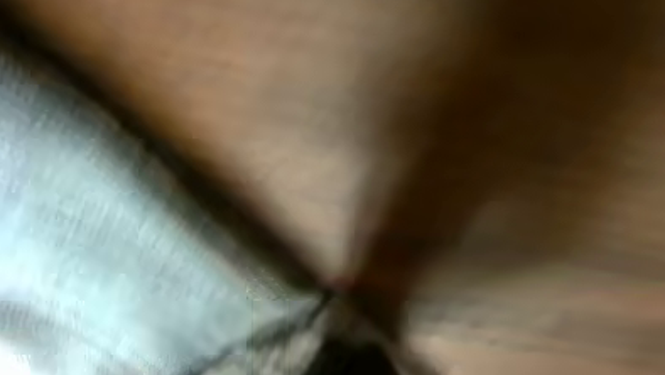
distance from camera to the spot at pixel (394, 34)	2.5 in
camera depth of the spot at pixel (193, 92)	2.9 in
the spot at pixel (464, 38) distance from the spot at pixel (394, 34)	0.3 in
estimated depth of the spot at pixel (324, 163)	3.1 in
proximity winner the spot at pixel (464, 38) vs the spot at pixel (2, 267)	The spot at pixel (464, 38)
